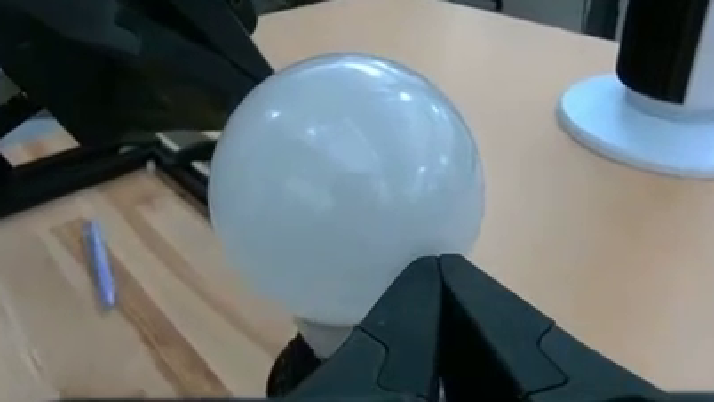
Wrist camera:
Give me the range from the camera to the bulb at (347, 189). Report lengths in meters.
approximately 0.122m
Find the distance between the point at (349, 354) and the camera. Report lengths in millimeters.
approximately 70mm
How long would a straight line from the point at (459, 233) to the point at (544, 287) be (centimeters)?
approximately 40.4cm
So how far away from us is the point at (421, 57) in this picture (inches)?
approximately 39.6in
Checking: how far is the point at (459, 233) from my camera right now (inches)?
approximately 5.1in
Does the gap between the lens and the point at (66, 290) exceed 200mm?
yes
